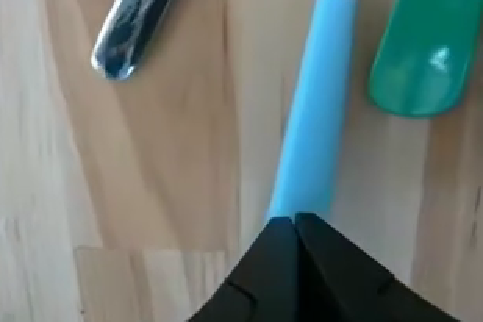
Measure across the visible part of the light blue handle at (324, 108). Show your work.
True size ≈ 1.1 cm
Opposite edges: (293, 102), (345, 113)
Size in pixels = √((345 − 293)² + (113 − 102)²) = 53 px
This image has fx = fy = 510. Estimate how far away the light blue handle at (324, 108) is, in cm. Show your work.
Distance = focal length × true size ÷ size in pixels = 510 × 1.1 ÷ 53 = 10.6 cm
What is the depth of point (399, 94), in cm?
10.8
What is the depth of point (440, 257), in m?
0.128
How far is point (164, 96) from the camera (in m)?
0.115
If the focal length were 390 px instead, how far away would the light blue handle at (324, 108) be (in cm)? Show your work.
Distance = focal length × true size ÷ size in pixels = 390 × 1.1 ÷ 53 = 8.1 cm
